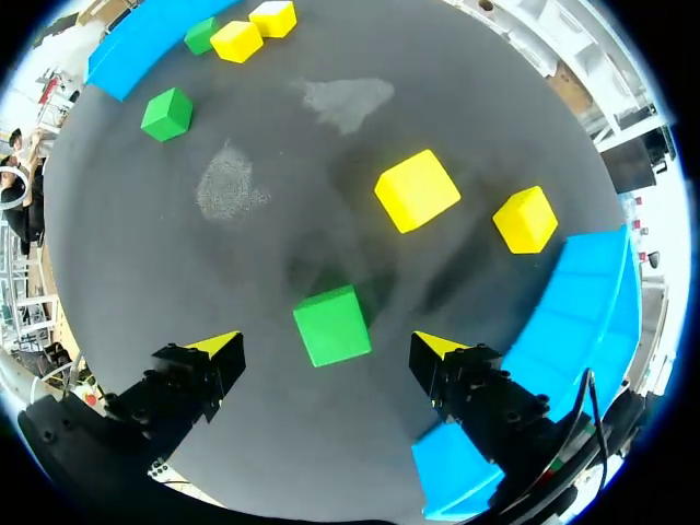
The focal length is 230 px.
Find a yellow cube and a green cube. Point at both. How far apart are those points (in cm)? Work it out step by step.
Yellow cube: pixel (417, 190), depth ≈ 9.5 cm
Green cube: pixel (331, 327), depth ≈ 9.6 cm
Offset in the image plane ≈ 7.0 cm
Depth offset = 9.6 − 9.5 = 0.1 cm
Total distance = √(offset in the image plane² + depth offset²) = √(7.0² + 0.1²) = 7.0 cm
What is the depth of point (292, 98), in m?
0.13
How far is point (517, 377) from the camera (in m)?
0.11
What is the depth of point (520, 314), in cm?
11.9
